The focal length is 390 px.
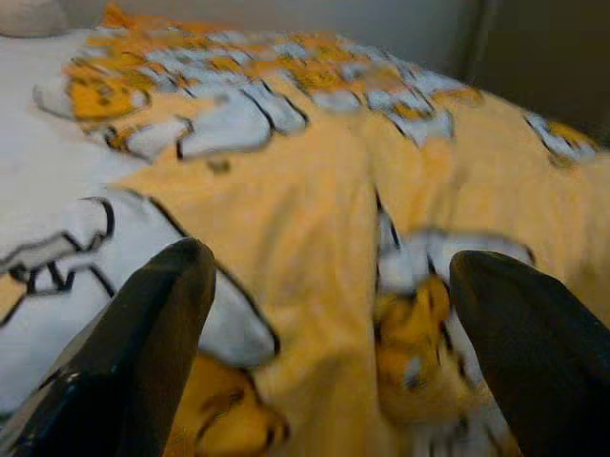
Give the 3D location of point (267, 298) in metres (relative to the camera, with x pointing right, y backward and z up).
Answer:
(-0.030, -0.322, -0.059)

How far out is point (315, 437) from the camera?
342mm

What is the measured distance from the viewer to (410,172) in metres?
0.467

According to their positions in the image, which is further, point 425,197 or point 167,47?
point 167,47

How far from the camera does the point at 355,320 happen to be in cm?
31.7

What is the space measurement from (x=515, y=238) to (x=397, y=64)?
695 millimetres

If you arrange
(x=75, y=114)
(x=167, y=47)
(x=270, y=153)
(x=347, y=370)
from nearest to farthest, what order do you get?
(x=347, y=370)
(x=270, y=153)
(x=75, y=114)
(x=167, y=47)

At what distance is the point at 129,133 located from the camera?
482 mm

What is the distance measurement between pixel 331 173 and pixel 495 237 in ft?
0.634

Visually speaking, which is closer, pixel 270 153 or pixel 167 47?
pixel 270 153

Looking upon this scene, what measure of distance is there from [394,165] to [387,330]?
0.230 metres

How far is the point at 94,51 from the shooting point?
901mm

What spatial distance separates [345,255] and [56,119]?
1.590 ft

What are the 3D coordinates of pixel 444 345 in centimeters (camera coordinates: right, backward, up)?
(13.4, -37.0, -11.2)

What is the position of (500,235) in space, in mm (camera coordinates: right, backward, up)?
(211, -417, -10)

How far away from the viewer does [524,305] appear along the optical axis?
0.245 ft

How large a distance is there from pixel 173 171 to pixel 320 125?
0.561 feet

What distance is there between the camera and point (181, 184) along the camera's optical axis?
0.378 metres

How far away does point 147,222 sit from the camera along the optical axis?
33.7cm

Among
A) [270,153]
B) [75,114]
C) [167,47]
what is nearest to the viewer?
[270,153]

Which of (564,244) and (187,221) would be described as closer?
(187,221)

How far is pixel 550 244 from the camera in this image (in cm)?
42.9

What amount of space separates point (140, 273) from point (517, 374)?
77mm
